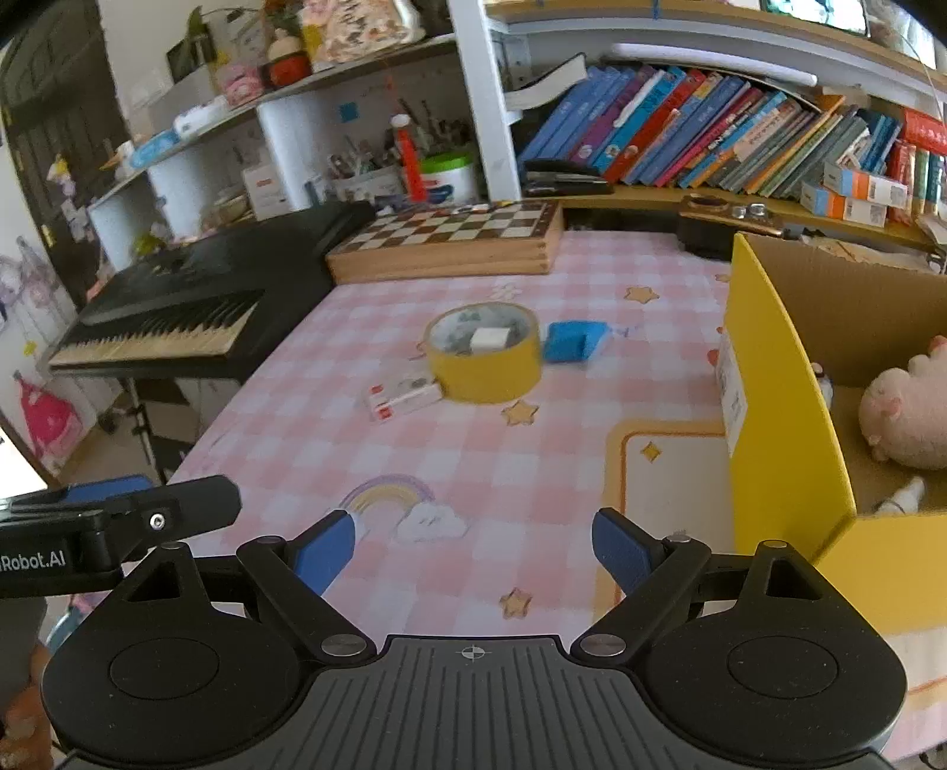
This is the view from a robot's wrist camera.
If the blue packet were picked up and set down at the open yellow box at (788,403), it would have traveled across the image to the right.
Which way the open yellow box at (788,403) moves to reach the yellow tape roll, left or right in the image: left.
The depth of the open yellow box at (788,403) relative to the blue packet, from the camera's perspective: closer.
the yellow tape roll is the destination; in depth from the camera, the open yellow box at (788,403) goes farther
